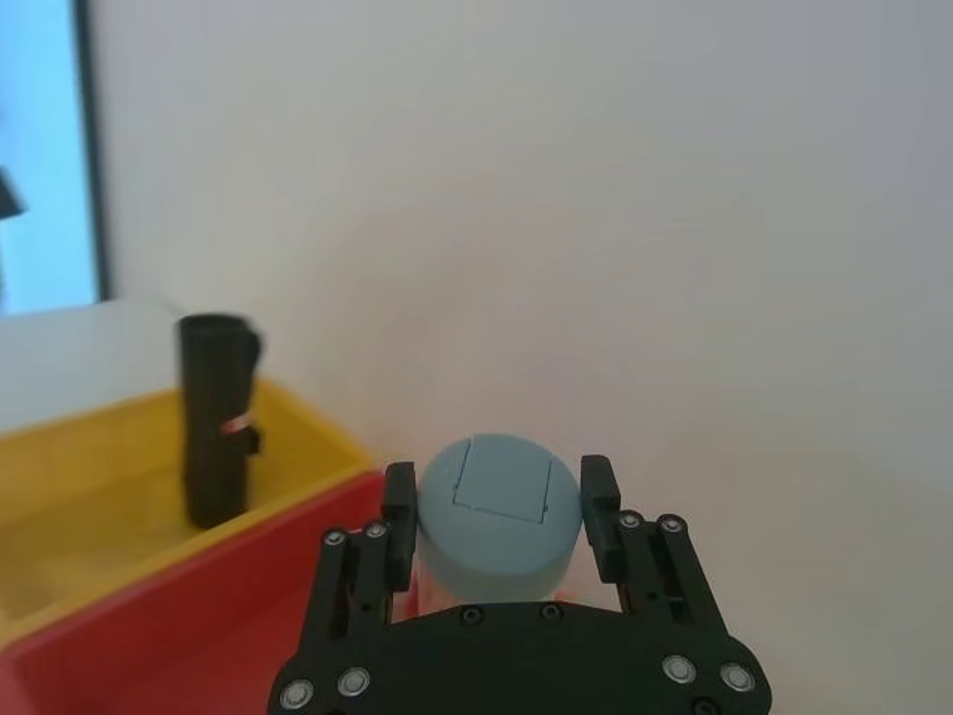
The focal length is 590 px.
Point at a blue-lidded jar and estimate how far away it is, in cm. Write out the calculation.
Pixel: (498, 514)
Endpoints: (421, 520), (581, 515)
Apparent span = √((581 − 421)² + (520 − 515)²) = 160 px
Actual span ≈ 4.4 cm
Distance = focal length × actual span / apparent span = 590 × 4.4 / 160 = 16.2 cm
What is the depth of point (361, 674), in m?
0.10
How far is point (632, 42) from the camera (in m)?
0.28
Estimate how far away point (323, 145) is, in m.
0.47
